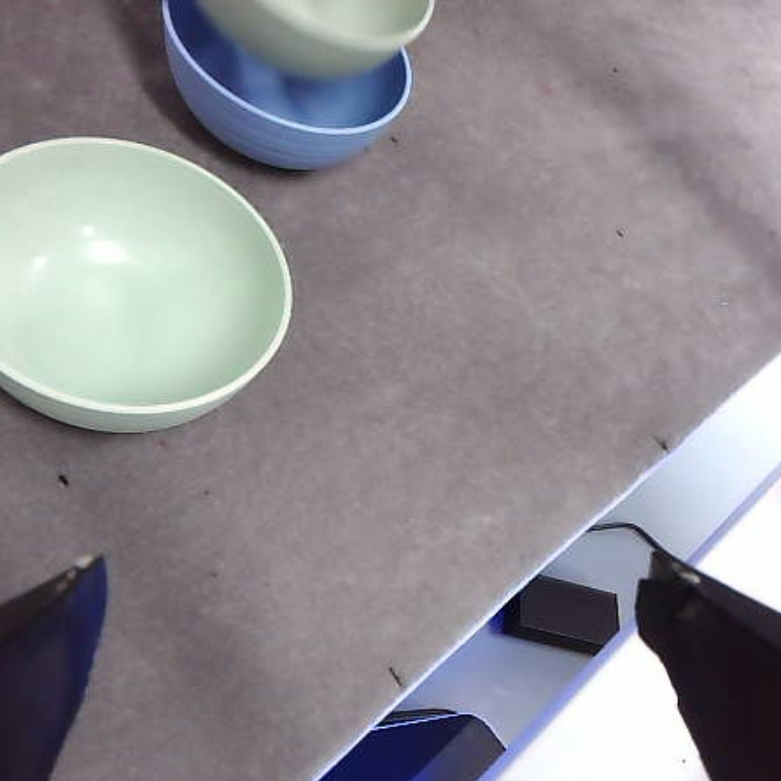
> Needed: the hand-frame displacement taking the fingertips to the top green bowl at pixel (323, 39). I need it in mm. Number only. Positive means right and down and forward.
[-27, -111, 329]
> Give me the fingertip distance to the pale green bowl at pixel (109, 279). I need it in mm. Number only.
285
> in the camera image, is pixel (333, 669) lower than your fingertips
yes
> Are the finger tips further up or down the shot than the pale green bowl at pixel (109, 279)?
down
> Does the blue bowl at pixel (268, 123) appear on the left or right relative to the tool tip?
left
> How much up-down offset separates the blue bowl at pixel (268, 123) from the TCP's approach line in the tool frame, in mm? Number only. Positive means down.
-72
